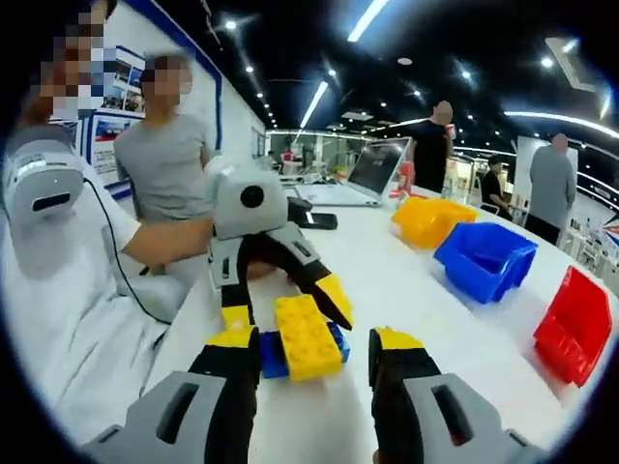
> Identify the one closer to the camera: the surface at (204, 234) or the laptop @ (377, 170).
surface at (204, 234)
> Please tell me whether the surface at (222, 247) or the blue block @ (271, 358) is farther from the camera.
surface at (222, 247)
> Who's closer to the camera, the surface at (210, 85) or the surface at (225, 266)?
surface at (225, 266)
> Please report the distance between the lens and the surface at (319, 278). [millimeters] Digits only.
167
